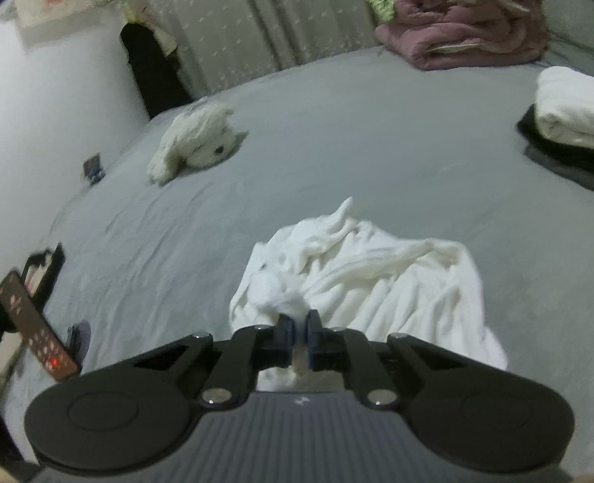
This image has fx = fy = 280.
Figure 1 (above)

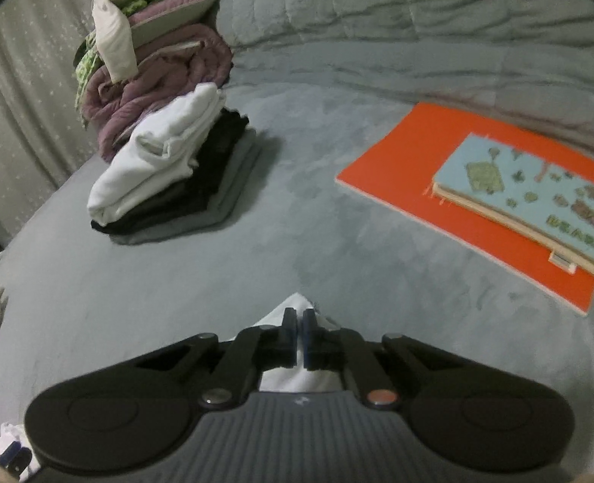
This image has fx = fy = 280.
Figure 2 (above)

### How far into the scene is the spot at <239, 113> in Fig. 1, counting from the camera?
It's about 787 millimeters away.

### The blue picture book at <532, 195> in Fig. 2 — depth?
Close to 141 millimeters.

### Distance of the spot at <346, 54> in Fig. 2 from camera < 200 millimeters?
No

